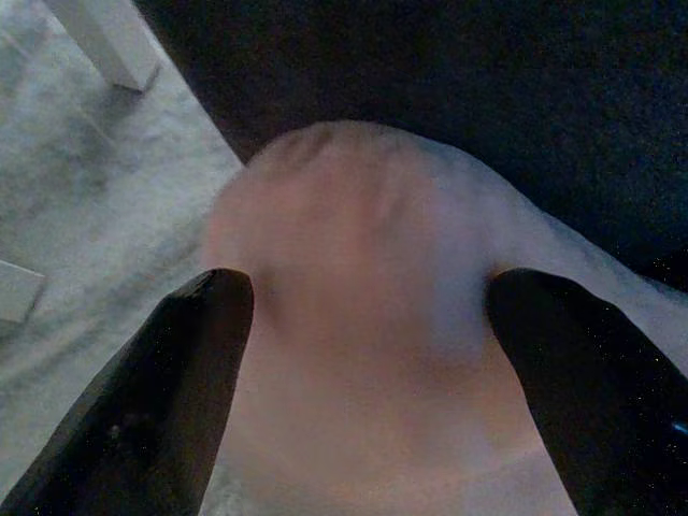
Input: Camera-to-surface at <635, 85> range?
Output: approx. 8.7 cm
Input: In this picture, how far from the camera is the surface at <182, 62>?
Output: approx. 12.9 cm
Input: I want to know how far the surface at <65, 91> is from the camera.
Output: approx. 46.8 cm
Input: Checking: how far is the surface at <560, 324> from my camera right now?
Output: approx. 7.7 cm
Input: between the surface at <348, 296> and the surface at <106, 38> which is further from camera
Output: the surface at <106, 38>
